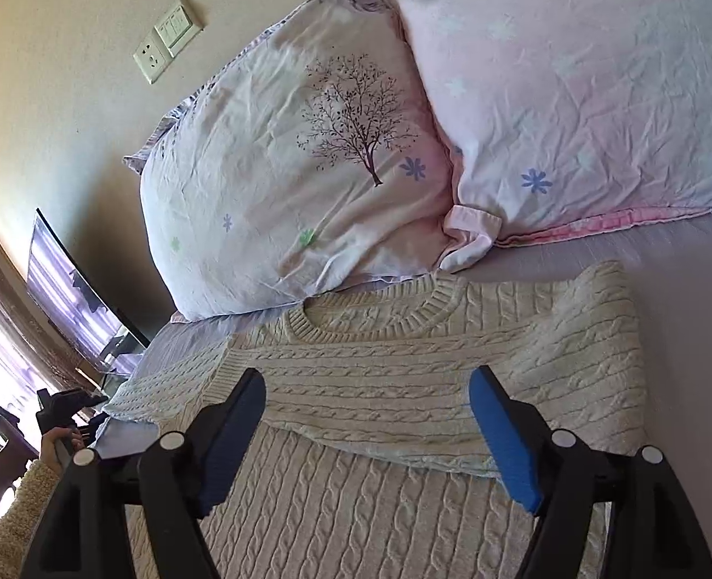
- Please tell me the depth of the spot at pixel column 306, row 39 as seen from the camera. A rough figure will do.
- 28 cm
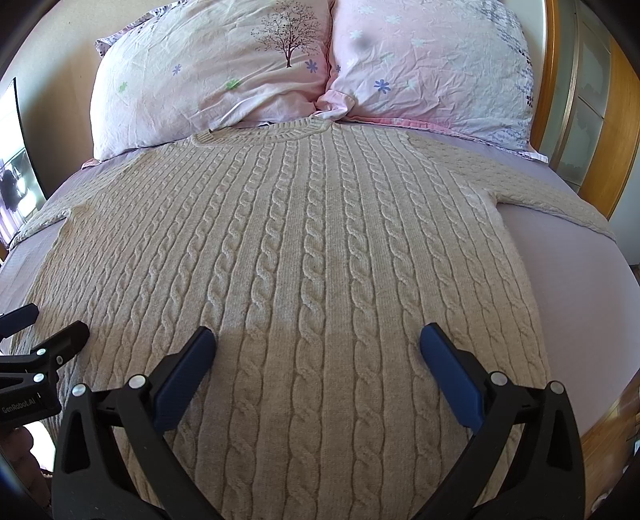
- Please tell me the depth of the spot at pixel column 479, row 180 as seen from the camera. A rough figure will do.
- 23 cm
